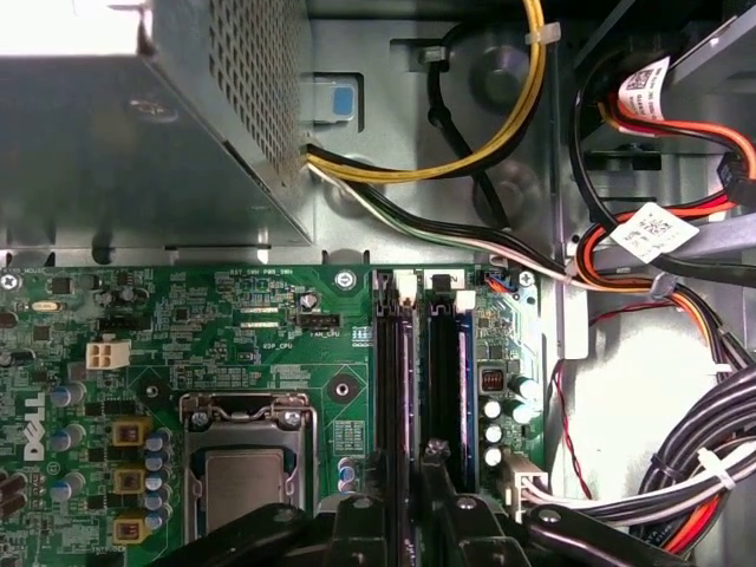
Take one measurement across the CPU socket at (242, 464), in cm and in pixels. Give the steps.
Physical size ≈ 5.1 cm
Opposite edges: (183, 467), (316, 462)
Size in the image = sqrt((316 - 183)^2 + (467 - 462)^2) = 133 px
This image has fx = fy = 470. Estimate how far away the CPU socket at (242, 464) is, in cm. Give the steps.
Distance = focal length * physical size / size in the image = 470 * 5.1 / 133 = 18.0 cm
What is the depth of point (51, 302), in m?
0.183
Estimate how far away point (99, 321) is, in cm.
18.4
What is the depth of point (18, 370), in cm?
18.4
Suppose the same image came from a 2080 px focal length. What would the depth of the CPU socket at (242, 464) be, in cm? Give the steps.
Distance = focal length * physical size / size in the image = 2080 * 5.1 / 133 = 79.8 cm
